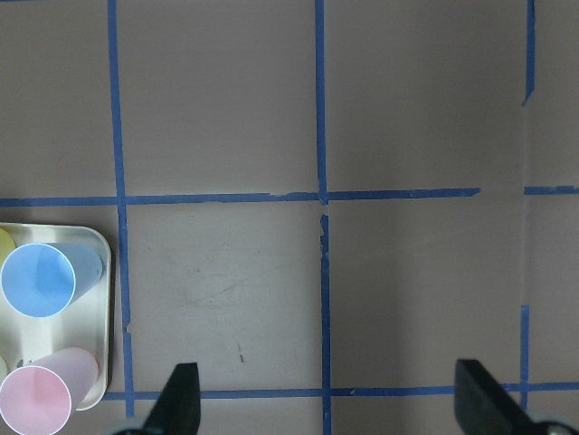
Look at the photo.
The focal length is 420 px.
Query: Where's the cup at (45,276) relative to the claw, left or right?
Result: Should be left.
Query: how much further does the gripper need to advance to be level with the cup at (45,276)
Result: Roughly 30.8 cm.
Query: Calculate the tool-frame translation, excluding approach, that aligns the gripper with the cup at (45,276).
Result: Shift 29.3 cm to the left and 4.3 cm down.
